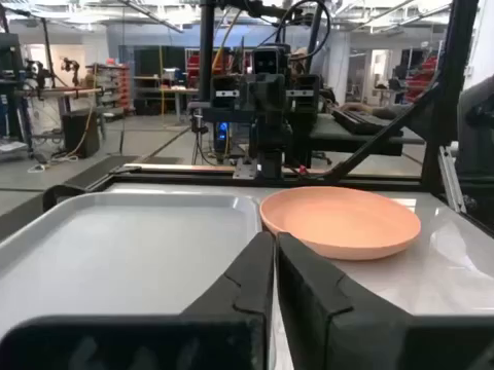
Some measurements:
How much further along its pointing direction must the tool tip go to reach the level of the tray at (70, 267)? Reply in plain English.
Around 27.2 centimetres forward.
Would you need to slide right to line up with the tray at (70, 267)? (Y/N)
N
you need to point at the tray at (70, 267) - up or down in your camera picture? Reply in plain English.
Down from the camera's view.
